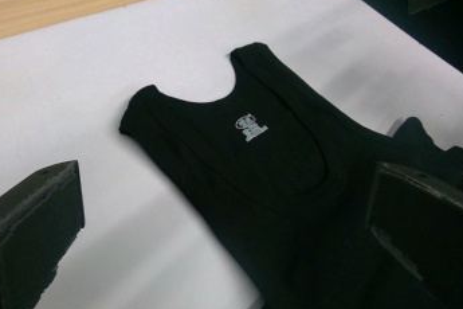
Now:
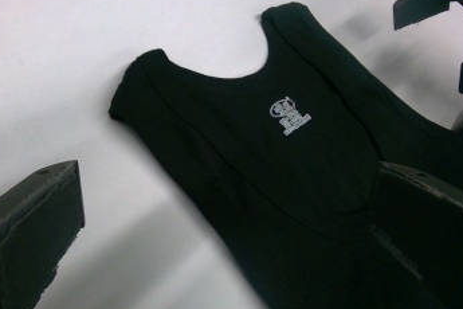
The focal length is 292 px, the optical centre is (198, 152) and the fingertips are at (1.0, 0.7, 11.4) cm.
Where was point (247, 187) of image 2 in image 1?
[218, 179]
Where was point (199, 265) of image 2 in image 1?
[187, 240]
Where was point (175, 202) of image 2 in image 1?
[168, 192]
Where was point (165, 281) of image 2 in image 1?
[158, 258]
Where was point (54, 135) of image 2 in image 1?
[81, 146]
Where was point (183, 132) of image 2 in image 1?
[171, 142]
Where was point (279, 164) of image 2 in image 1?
[242, 162]
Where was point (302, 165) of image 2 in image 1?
[259, 163]
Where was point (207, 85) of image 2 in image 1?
[188, 108]
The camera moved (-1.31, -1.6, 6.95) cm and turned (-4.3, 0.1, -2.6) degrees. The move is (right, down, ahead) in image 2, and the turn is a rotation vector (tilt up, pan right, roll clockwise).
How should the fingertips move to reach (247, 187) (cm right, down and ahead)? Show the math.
Same point in image 1: (218, 179)
Lens distortion: small
Without the rotation = (218, 179) rotated by (4.3, -0.1, 2.6) degrees = (217, 158)
Disparity in x = 217 - 247 = -30 px
Pixels from centre = 217 - 198 = 19 px
Depth = (focal length * move right - pixels from centre * move ahead) / disparity = (292 * (-1.31) - 19 * 6.95) / (-30) = (-382.52 - 132.05) / (-30) = -514.57 / (-30) = 17.2 cm
Right of the camera = (x - centre x) * depth / focal length = (247 - 198) * 17.2 / 292 = 2.9 cm
Down from the camera = (y - centre y) * depth / focal length = (187 - 152) * 17.2 / 292 = 2.1 cm
Offset = (right, down, depth) - fingertips = (2.9, 2.1, 17.2) - (1.0, 0.7, 11.4) = (1.9, 1.4, 5.8) cm
Would the fingertips close on that exact spot? no
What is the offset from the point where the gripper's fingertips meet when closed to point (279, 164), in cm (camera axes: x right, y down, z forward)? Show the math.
Same point in image 1: (242, 162)
Lens distortion: small
Without the rotation = (242, 162) rotated by (4.3, -0.1, 2.6) degrees = (241, 142)
Disparity in x = 241 - 279 = -38 px
Pixels from centre = 241 - 198 = 43 px
Depth = (focal length * move right - pixels from centre * move ahead) / disparity = (292 * (-1.31) - 43 * 6.95) / (-38) = (-382.52 - 298.85) / (-38) = -681.37 / (-38) = 17.9 cm
Right of the camera = (x - centre x) * depth / focal length = (279 - 198) * 17.9 / 292 = 5.0 cm
Down from the camera = (y - centre y) * depth / focal length = (164 - 152) * 17.9 / 292 = 0.7 cm
Offset = (right, down, depth) - fingertips = (5.0, 0.7, 17.9) - (1.0, 0.7, 11.4) = (4.0, 0.0, 6.5) cm
Would the fingertips close on that exact spot? no
